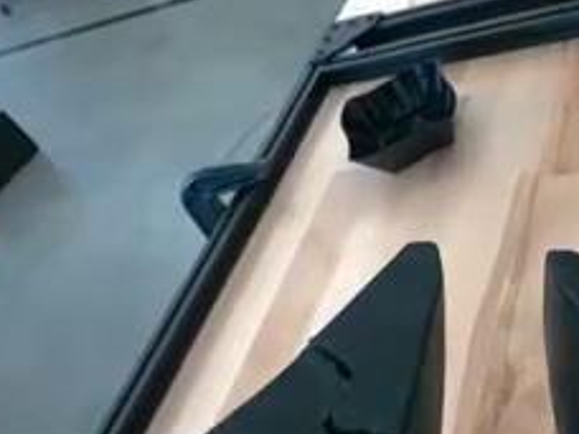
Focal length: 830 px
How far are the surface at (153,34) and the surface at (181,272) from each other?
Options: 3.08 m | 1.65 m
1.65 m
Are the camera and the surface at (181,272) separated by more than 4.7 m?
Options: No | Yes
No
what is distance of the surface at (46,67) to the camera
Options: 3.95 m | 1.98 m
3.95 m
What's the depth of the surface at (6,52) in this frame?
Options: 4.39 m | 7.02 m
4.39 m
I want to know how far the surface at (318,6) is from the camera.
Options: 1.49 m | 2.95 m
2.95 m
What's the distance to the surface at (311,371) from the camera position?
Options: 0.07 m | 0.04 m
0.07 m
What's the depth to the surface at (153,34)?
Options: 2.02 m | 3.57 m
3.57 m
